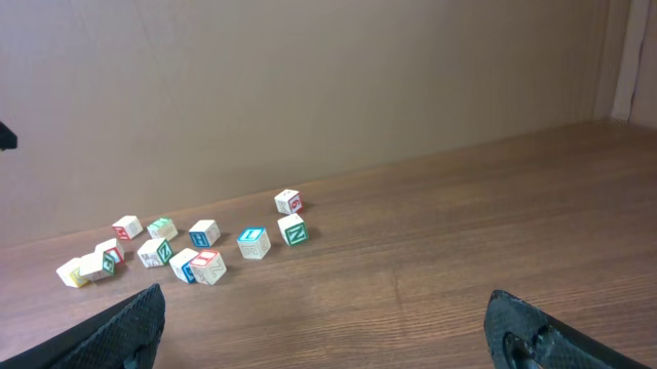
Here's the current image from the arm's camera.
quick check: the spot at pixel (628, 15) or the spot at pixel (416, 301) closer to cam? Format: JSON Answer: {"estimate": "spot at pixel (416, 301)"}
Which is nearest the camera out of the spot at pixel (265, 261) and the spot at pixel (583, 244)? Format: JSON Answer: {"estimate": "spot at pixel (583, 244)"}
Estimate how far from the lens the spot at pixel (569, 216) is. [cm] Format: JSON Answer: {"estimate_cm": 38.8}
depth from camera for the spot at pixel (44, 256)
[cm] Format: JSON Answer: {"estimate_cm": 59.0}
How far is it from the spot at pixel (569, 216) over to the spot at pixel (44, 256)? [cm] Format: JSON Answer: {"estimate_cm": 82.0}
